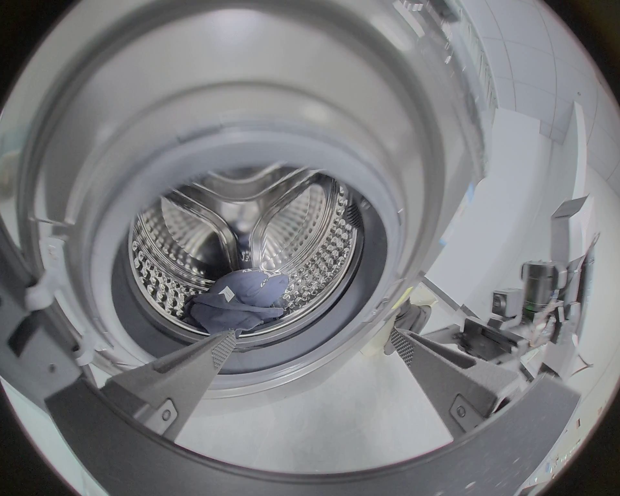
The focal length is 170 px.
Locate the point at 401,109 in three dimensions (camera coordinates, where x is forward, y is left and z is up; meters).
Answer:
(0.095, -0.071, 0.106)

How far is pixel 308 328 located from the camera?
0.292 metres

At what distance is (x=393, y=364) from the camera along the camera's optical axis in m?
0.710

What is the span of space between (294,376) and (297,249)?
0.298 metres

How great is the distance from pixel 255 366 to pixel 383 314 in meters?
0.255

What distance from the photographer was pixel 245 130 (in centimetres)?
6.8

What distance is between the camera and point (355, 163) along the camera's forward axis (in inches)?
4.08

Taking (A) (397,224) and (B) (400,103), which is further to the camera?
(A) (397,224)

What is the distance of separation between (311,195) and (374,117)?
13.02 inches

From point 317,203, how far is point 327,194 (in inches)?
1.38

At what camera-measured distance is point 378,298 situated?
0.836 feet

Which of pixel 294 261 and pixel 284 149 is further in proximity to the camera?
pixel 294 261

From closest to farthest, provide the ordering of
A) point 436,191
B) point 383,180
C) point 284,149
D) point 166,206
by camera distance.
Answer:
point 284,149 → point 383,180 → point 436,191 → point 166,206

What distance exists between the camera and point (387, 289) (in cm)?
25.5

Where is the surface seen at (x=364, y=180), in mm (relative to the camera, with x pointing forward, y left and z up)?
(114, -40, 49)

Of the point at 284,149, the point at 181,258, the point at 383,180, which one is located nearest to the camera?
the point at 284,149

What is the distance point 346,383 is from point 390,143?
772mm

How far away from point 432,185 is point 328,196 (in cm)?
28.4

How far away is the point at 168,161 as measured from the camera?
0.058 meters

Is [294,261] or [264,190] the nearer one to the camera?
[264,190]

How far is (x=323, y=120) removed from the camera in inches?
3.33

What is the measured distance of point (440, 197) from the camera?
17.6cm

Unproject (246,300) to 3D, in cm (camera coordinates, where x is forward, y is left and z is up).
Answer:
(35.5, 14.1, -12.0)
